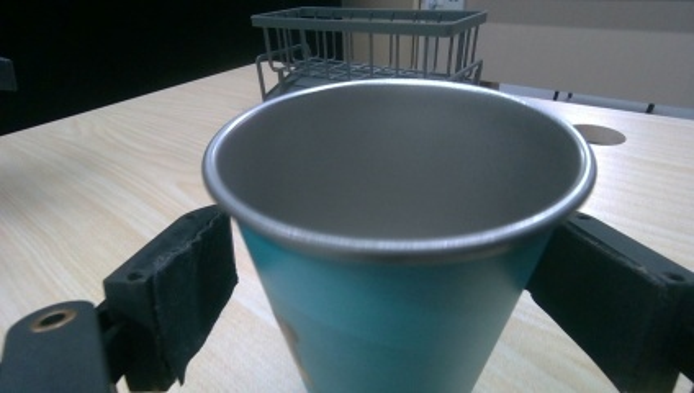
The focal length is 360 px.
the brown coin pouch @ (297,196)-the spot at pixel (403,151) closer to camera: Not in this picture
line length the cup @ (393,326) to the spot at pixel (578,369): 14.3 cm
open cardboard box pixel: No open cardboard box visible
